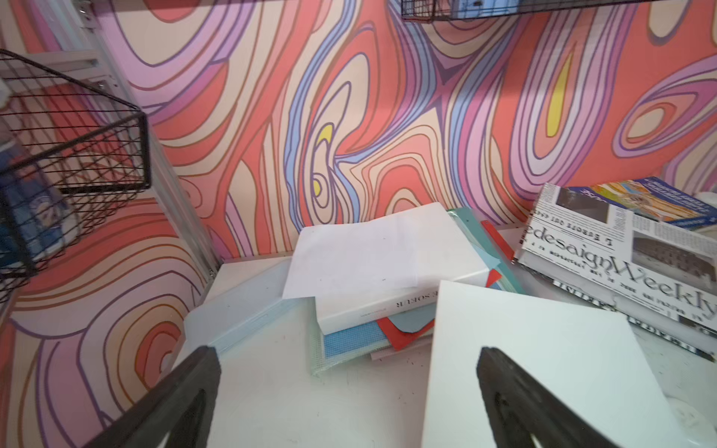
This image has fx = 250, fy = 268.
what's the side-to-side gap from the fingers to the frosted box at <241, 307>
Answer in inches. left by 7.8 inches
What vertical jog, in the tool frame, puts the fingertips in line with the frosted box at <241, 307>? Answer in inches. down by 8.9 inches
